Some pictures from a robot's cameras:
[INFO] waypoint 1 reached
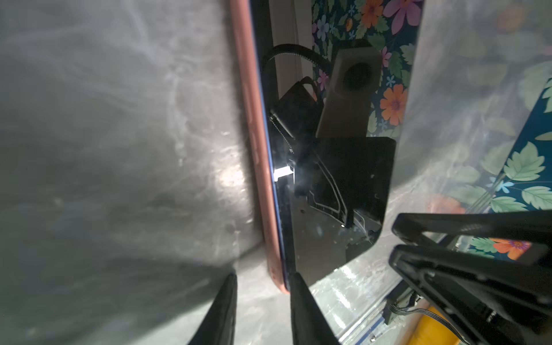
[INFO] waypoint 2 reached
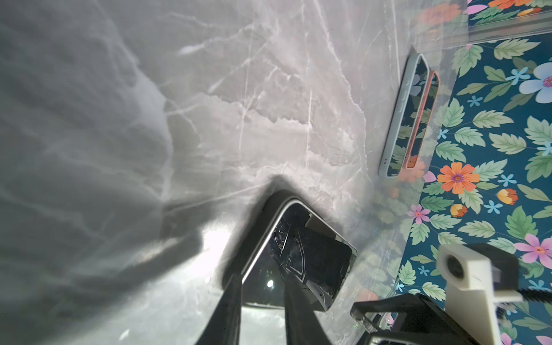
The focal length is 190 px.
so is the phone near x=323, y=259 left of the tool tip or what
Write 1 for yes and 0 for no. 0
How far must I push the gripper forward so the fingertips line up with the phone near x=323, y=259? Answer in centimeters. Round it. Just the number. 6
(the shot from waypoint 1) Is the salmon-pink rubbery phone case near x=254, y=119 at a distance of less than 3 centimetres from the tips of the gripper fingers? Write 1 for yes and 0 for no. 0
